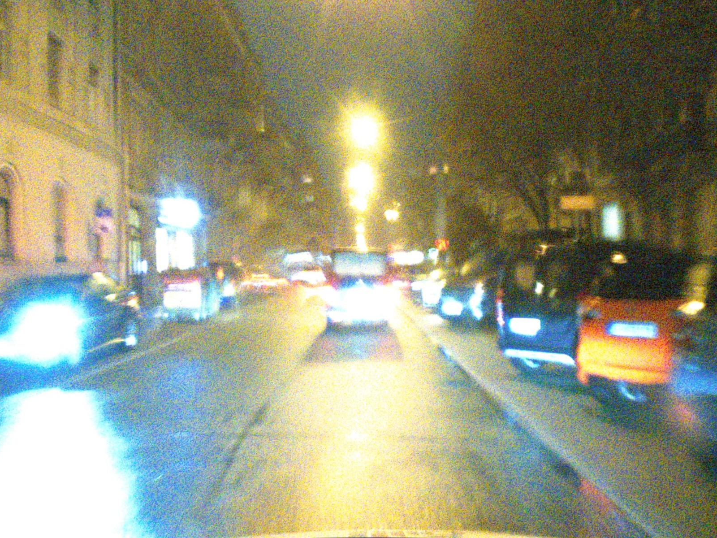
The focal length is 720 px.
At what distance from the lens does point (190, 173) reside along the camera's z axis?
34.6 metres

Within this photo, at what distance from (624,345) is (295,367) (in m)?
5.64

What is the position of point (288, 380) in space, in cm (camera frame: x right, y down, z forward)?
(-97, 148, 1012)

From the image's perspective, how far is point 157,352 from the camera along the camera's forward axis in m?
13.3

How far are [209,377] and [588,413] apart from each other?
5.38m

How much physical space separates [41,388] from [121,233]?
1222 cm

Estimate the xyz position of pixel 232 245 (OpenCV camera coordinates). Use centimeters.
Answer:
(-802, -147, 4623)

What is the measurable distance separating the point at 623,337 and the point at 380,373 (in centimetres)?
460

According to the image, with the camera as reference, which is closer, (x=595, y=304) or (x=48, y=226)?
(x=595, y=304)

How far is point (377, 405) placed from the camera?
327 inches

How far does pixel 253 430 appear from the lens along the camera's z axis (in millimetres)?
7414

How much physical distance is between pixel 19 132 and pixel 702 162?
67.9 feet

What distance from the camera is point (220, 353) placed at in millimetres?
13317

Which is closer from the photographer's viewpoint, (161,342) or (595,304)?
(595,304)

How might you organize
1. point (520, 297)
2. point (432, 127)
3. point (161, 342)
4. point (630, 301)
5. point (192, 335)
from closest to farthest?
point (630, 301)
point (520, 297)
point (161, 342)
point (192, 335)
point (432, 127)

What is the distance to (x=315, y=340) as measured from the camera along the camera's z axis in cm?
1567

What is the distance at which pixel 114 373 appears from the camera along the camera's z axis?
10781 mm

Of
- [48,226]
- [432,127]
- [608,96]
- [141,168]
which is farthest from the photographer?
[432,127]

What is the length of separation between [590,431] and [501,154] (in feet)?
66.9

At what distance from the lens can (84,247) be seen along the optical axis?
2100 centimetres

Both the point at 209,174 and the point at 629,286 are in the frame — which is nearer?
the point at 629,286

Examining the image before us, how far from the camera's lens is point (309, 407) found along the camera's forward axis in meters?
8.31

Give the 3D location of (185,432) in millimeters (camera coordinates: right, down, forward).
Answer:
(-1686, 1519, 7093)
